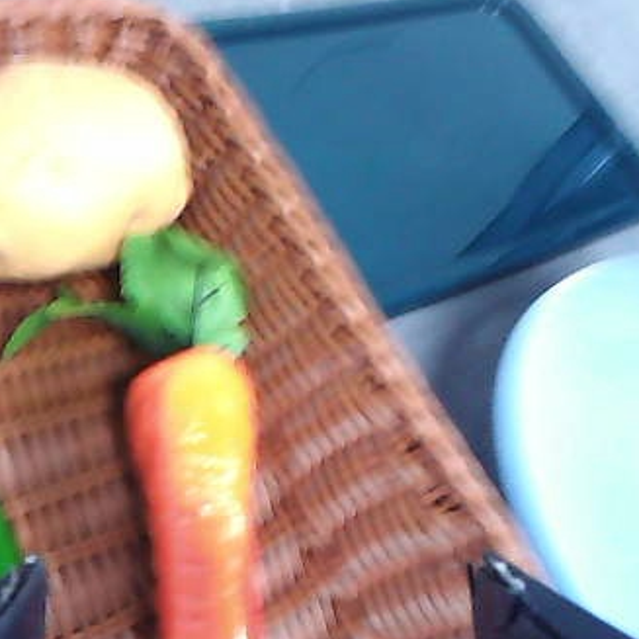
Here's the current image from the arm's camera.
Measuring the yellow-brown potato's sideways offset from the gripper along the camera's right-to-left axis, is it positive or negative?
positive
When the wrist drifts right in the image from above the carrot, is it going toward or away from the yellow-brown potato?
away from
